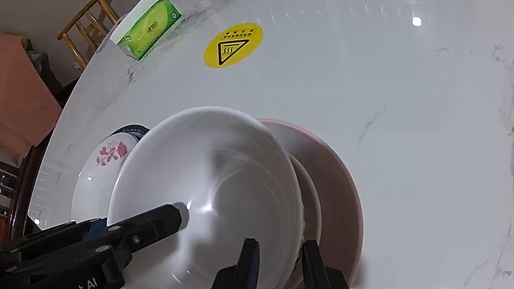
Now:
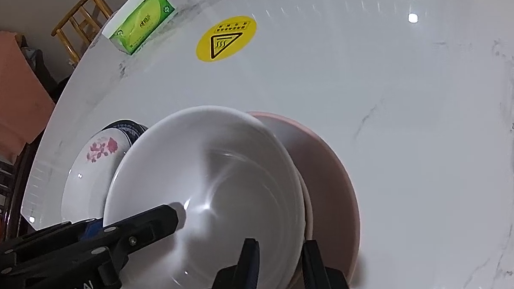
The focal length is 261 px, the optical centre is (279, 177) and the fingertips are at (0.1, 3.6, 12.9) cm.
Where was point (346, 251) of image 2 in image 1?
[348, 252]
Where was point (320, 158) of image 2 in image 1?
[325, 162]
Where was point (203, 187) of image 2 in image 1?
[206, 187]
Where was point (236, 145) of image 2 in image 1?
[238, 146]
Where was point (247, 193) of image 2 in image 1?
[249, 194]
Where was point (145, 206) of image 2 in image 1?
[148, 205]
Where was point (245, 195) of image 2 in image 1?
[247, 195]
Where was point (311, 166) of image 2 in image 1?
[316, 170]
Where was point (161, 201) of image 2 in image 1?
[164, 201]
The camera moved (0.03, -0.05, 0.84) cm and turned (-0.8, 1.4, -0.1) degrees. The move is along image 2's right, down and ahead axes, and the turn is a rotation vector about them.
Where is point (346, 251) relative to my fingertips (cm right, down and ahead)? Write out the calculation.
In image 1: (348, 252)
Lens distortion: small
Without the rotation = (348, 252) rotated by (0.8, -1.4, 0.1) degrees = (341, 248)
Disparity in x = 341 − 346 = -5 px, too small to triangulate
Estimated depth ≈ 12.3 cm
Right of the camera ≈ 3.3 cm
Down from the camera ≈ 3.7 cm
Offset = (right, down, depth) − fingertips = (3.3, 3.7, 12.3) − (0.1, 3.6, 12.9) = (3.2, 0.1, -0.6) cm
Between the fingers? maybe
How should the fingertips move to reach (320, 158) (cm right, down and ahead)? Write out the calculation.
In image 1: (325, 162)
Lens distortion: small
Without the rotation = (325, 162) rotated by (0.8, -1.4, 0.1) degrees = (319, 158)
Disparity in x = 319 − 320 = -1 px, too small to triangulate
Estimated depth ≈ 14.0 cm
Right of the camera = (x − centre x) × depth / focal length = (320 − 279) × 14.0 / 261 = 2.2 cm
Down from the camera = (y − centre y) × depth / focal length = (158 − 177) × 14.0 / 261 = -1.0 cm
Offset = (right, down, depth) − fingertips = (2.2, -1.0, 14.0) − (0.1, 3.6, 12.9) = (2.1, -4.6, 1.1) cm
Between the fingers? no
